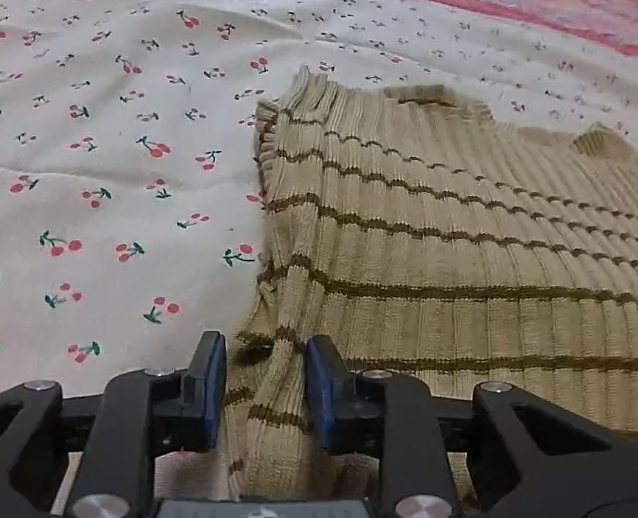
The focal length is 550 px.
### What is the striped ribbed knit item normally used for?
Wearing as clothing

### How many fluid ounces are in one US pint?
There are 16 US fluid ounces in one US pint.

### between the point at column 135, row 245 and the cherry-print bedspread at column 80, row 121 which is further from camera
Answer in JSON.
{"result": "cherry-print bedspread at column 80, row 121"}

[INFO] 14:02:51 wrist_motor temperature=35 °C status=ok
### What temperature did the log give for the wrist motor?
35 °C

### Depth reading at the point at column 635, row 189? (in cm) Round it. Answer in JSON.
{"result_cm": 32}

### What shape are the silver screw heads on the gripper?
Round

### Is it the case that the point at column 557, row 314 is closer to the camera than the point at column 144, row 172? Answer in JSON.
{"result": true}

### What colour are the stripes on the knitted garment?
Brown

